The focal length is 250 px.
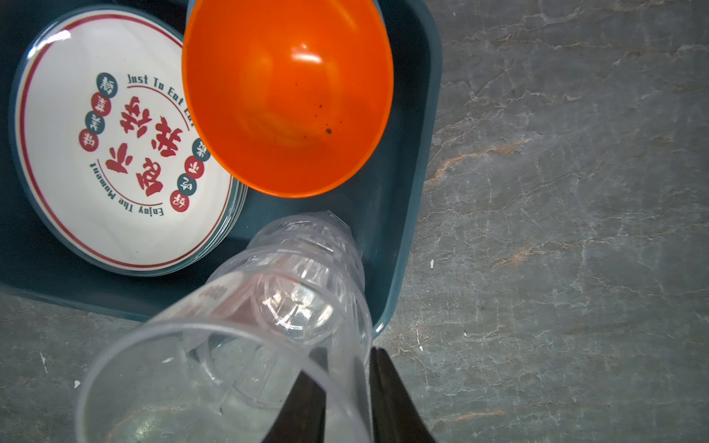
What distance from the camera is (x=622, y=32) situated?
214 mm

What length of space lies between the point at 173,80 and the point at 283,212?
0.446ft

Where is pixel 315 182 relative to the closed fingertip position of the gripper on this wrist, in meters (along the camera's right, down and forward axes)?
(-0.017, -0.071, 0.052)

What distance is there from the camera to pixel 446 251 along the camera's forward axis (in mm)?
251

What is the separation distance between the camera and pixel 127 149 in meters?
0.220

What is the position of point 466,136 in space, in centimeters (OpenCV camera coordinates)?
(11.3, -7.3, 23.2)

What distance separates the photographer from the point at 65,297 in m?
0.199

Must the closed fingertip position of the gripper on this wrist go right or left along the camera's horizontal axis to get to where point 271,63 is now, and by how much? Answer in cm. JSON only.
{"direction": "left", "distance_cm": 4.3}

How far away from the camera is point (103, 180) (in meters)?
0.227

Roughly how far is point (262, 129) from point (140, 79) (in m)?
0.140

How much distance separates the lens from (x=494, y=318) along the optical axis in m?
0.260

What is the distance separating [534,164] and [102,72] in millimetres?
390

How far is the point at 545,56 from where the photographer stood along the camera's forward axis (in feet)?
0.719

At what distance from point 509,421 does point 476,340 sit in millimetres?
102

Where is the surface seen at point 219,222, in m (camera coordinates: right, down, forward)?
(-0.106, 0.002, 0.207)

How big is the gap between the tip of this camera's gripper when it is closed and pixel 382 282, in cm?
11.6

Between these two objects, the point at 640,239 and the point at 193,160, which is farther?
the point at 640,239

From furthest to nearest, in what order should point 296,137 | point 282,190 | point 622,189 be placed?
point 622,189 > point 296,137 > point 282,190

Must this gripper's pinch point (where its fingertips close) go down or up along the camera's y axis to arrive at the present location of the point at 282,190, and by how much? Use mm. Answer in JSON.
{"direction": "up", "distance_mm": 66}

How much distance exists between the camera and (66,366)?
0.296 meters

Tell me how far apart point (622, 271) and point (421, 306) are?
199 mm

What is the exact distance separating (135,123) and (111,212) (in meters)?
0.081

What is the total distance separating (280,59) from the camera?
0.490 ft

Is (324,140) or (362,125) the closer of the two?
(362,125)

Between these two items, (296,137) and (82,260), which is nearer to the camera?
(296,137)

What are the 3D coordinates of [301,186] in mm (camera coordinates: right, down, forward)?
(-26, -19, 147)

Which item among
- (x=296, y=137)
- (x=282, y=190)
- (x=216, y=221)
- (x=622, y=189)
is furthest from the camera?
(x=622, y=189)
